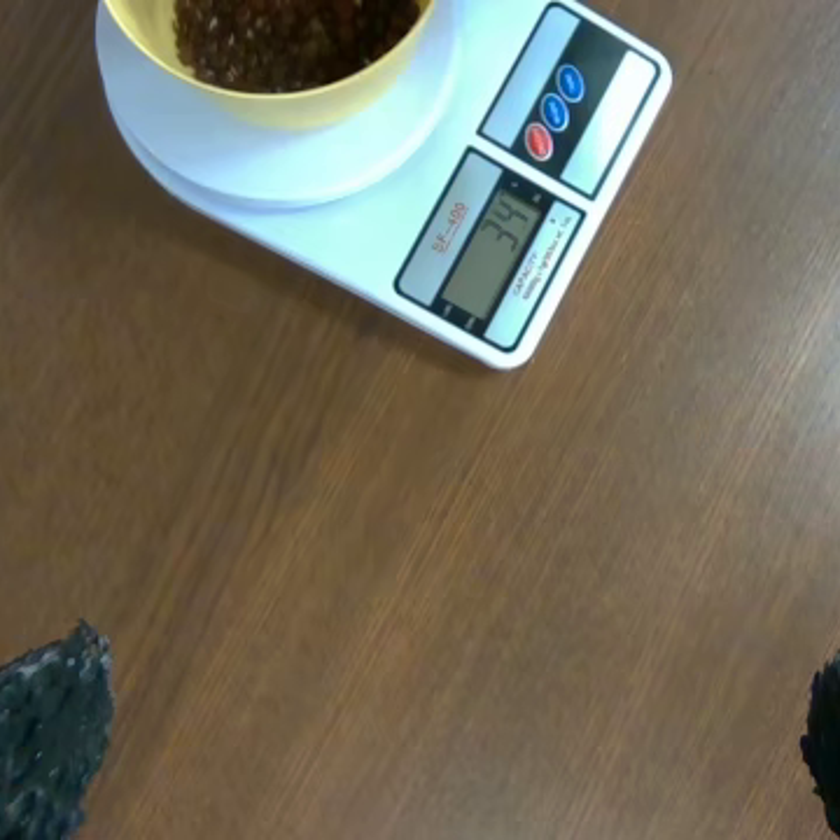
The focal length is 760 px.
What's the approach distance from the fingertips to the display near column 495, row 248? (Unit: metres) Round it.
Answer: Still 0.24 metres.
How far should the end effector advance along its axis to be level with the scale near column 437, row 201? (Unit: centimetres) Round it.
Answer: Approx. 24 centimetres.
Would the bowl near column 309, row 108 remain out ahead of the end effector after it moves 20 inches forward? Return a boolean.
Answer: false
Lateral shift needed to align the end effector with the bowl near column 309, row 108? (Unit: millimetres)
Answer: Roughly 55 millimetres to the left for the bowl near column 309, row 108.
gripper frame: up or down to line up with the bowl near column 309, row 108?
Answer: In the gripper's own frame, pointing straight at the bowl near column 309, row 108 requires the gripper to move up.
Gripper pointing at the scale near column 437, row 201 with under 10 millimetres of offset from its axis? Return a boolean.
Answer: false
